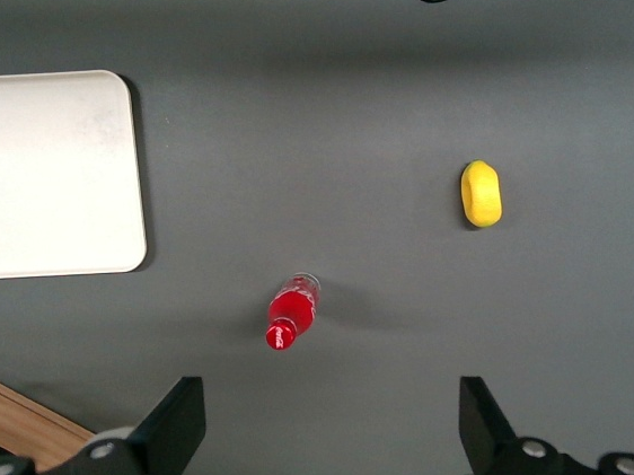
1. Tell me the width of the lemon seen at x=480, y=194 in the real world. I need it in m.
0.054 m.
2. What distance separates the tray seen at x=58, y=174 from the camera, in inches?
23.2 in.
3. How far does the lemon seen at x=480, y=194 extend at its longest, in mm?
88 mm.
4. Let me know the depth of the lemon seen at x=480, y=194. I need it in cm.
54.3 cm.
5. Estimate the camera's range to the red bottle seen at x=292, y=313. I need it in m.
0.461 m.
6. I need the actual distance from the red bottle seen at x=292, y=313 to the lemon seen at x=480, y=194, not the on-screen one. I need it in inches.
10.7 in.
